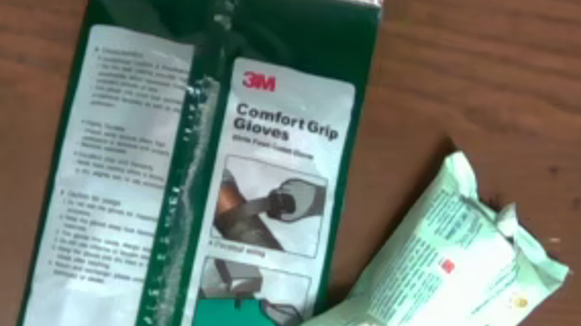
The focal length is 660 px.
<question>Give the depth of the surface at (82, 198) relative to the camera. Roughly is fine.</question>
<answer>28 centimeters</answer>
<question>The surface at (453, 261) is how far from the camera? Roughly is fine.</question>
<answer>29 centimeters</answer>
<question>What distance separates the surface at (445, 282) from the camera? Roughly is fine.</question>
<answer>29 centimeters</answer>
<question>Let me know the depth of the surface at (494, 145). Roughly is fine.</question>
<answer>34 centimeters</answer>
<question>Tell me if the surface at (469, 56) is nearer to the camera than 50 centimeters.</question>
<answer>yep</answer>
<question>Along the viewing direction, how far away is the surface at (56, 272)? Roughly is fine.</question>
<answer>28 centimeters</answer>
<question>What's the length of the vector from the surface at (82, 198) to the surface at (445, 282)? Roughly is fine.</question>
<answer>16 centimeters</answer>
